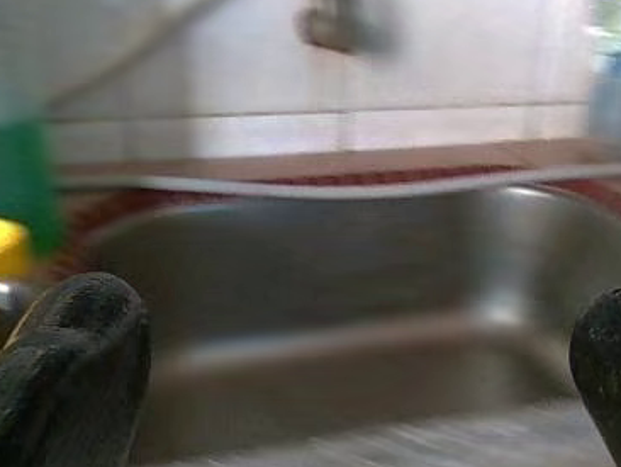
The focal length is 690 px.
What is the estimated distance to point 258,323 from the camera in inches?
22.36

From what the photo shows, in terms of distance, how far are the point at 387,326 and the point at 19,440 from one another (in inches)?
21.63

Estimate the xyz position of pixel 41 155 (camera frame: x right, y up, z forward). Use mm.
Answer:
(-155, 45, 399)

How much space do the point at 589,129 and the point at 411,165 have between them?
6.29 inches

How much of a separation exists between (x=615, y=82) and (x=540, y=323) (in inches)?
8.39

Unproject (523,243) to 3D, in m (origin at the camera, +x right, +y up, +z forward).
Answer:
(0.183, -0.009, 0.585)

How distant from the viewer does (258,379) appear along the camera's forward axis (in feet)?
1.82

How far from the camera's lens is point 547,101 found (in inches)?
26.41

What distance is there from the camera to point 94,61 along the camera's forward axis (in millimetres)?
550

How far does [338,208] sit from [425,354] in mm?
154

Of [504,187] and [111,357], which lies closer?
[111,357]

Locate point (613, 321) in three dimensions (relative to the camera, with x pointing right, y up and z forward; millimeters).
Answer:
(41, -12, 92)

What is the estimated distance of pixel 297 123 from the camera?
2.009 feet

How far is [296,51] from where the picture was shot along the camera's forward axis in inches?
23.22

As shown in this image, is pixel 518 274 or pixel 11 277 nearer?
pixel 11 277

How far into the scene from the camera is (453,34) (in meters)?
0.62

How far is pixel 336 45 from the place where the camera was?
59.0 centimetres

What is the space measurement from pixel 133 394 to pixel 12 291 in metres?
0.23

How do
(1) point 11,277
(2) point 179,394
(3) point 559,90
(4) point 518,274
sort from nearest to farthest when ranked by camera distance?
1. (1) point 11,277
2. (2) point 179,394
3. (4) point 518,274
4. (3) point 559,90

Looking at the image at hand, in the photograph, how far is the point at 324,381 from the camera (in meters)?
0.56

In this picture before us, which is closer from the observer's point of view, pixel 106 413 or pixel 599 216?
pixel 106 413

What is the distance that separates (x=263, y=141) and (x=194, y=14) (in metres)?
0.12

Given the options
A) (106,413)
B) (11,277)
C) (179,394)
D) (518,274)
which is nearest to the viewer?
(106,413)
